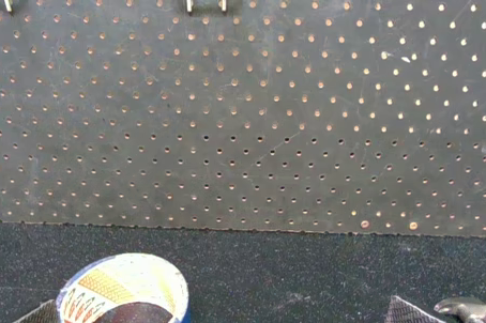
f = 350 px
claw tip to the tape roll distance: 21.5cm.
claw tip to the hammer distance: 26.4cm.
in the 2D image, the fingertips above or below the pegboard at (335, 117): Below.
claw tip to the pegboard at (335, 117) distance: 26.4cm.
